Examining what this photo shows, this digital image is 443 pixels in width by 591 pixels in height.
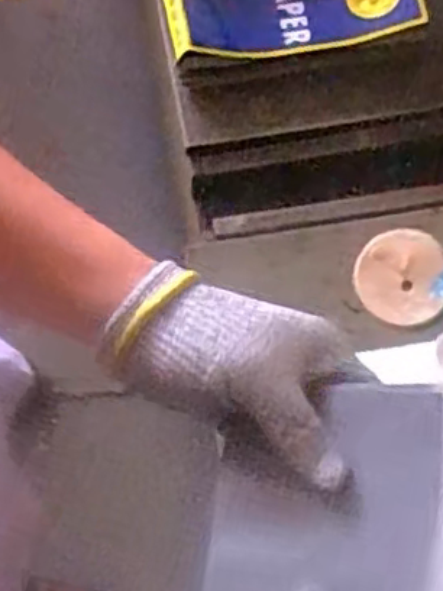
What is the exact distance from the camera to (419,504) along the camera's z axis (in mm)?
362

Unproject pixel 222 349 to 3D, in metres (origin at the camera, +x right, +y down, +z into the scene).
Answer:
(0.000, 0.023, 0.370)

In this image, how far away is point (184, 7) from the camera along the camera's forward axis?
3.395 ft

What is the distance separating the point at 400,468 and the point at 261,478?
0.062 metres

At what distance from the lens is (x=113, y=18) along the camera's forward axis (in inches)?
64.57

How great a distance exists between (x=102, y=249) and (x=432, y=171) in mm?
739

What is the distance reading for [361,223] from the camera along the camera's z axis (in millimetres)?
1003

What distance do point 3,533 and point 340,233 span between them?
60.9cm

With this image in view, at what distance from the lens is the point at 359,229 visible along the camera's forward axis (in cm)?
100.2

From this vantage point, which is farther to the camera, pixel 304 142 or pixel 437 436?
pixel 304 142

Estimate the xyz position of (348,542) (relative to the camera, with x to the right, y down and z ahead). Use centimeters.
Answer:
(5.3, 10.4, 36.2)

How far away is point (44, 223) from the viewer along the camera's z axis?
0.398 m

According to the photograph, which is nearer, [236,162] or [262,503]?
[262,503]

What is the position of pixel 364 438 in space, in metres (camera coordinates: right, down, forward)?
(0.062, 0.062, 0.378)

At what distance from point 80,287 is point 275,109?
70.5 centimetres

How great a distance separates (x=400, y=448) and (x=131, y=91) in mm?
1393

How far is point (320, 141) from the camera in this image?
106.9 cm

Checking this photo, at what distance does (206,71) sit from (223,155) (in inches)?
3.89

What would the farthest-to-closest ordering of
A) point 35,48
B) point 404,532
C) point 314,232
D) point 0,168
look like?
1. point 35,48
2. point 314,232
3. point 0,168
4. point 404,532

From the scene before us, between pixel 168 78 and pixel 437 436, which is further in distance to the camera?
pixel 168 78

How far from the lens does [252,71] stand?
1.053 metres

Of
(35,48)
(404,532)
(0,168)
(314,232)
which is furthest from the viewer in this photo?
(35,48)

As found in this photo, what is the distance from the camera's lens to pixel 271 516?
380mm
